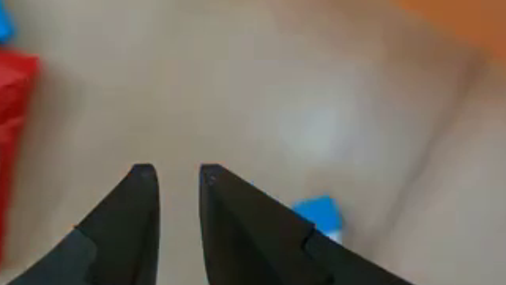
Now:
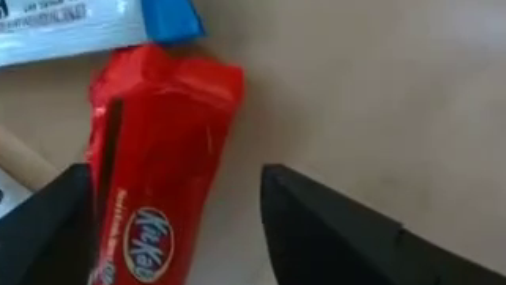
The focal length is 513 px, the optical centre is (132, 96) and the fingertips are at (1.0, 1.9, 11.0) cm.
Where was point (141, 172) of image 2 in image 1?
out of view
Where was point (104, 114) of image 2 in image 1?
out of view
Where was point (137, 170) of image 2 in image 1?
out of view
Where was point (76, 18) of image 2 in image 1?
out of view
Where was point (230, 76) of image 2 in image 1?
[32, 59]
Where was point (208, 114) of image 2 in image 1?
[19, 77]
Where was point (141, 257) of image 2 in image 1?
out of view
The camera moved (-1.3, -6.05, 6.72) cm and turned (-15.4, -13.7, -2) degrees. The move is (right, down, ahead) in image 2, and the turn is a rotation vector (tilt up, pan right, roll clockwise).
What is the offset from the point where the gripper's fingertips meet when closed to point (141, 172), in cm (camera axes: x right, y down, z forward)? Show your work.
Same point in image 1: out of view, so can't triangulate
Depth ≈ 11.4 cm
Right of the camera = (x − centre x) × depth / focal length = (141 − 132) × 11.4 / 513 = 0.2 cm
Down from the camera = (y − centre y) × depth / focal length = (172 − 96) × 11.4 / 513 = 1.7 cm
From the fingertips = (right, down, depth) − fingertips = (0.2, 1.7, 11.4) − (1.0, 1.9, 11.0) = (-0.8, -0.2, 0.4) cm
If I closed now, would that point be between the fingertips? yes
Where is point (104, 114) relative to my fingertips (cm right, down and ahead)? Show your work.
Same point in image 1: out of view, so can't triangulate
Depth ≈ 11.5 cm
Right of the camera = (x − centre x) × depth / focal length = (104 − 132) × 11.5 / 513 = -0.6 cm
Down from the camera = (y − centre y) × depth / focal length = (114 − 96) × 11.5 / 513 = 0.4 cm
From the fingertips = (right, down, depth) − fingertips = (-0.6, 0.4, 11.5) − (1.0, 1.9, 11.0) = (-1.6, -1.5, 0.5) cm
If I closed now, would that point be between the fingertips? maybe
